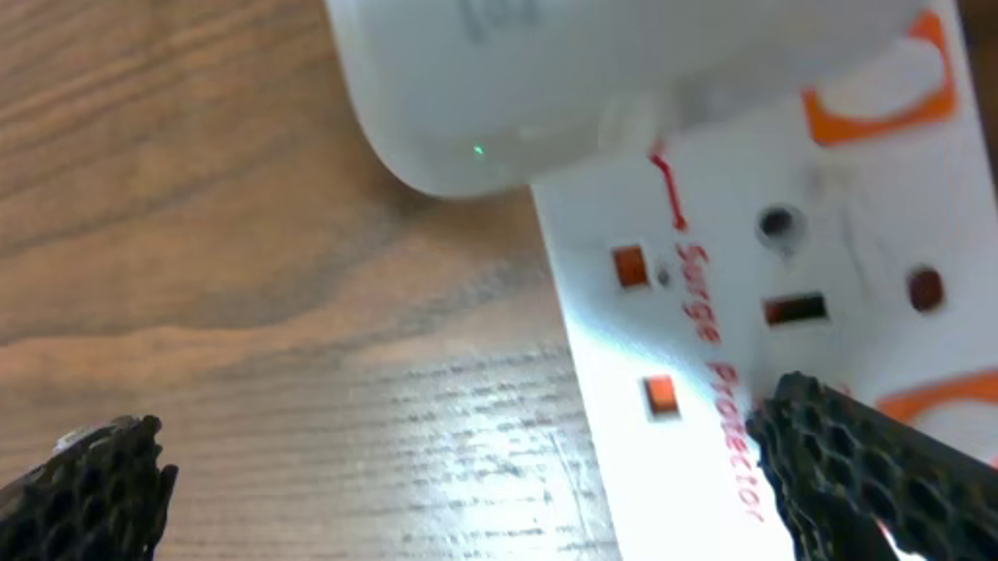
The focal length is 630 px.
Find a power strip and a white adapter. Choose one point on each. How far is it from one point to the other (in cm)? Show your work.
Power strip: pixel (781, 249), depth ≈ 9.6 cm
White adapter: pixel (573, 10), depth ≈ 6.9 cm
Gap in the image plane ≈ 4.7 cm
Depth gap = 9.6 - 6.9 = 2.7 cm
Total distance = √(gap in the image plane² + depth gap²) = √(4.7² + 2.7²) = 5.4 cm
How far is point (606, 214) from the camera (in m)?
0.104
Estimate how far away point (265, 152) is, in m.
0.154
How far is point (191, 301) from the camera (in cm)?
16.8
